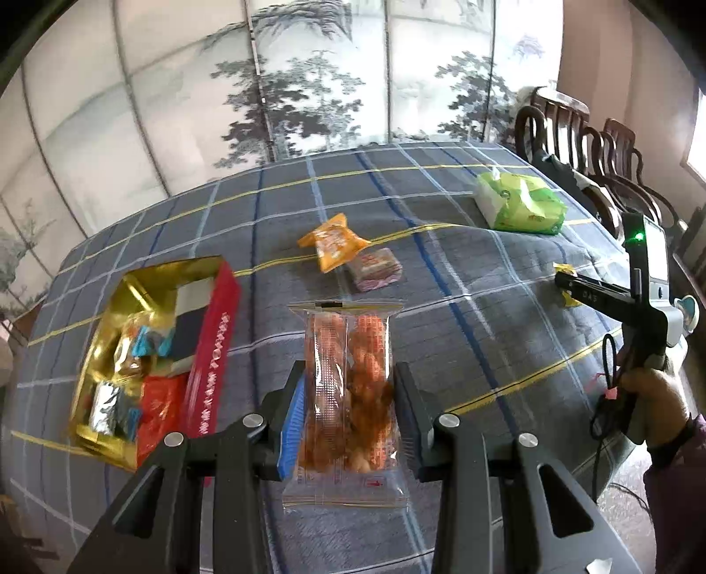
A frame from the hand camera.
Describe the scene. A black gripper holds a clear packet of reddish-orange food above a table with a dark checked cloth. On the table are a red and gold box of wrapped items, a few small packets and a green package, while a hand on the right holds a black device. Behind the table are panels painted with trees, and wooden chairs stand to the right.
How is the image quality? The image is fairly bright and clear, with wide-angle distortion and a little softness.
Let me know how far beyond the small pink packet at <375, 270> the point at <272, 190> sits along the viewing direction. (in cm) Estimated 17.6 cm.
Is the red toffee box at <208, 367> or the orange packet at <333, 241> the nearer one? The red toffee box is in front.
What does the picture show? A gripper is holding a clear food packet over a cloth-covered table with a box and several packages on it.
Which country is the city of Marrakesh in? Marrakesh is in Morocco.
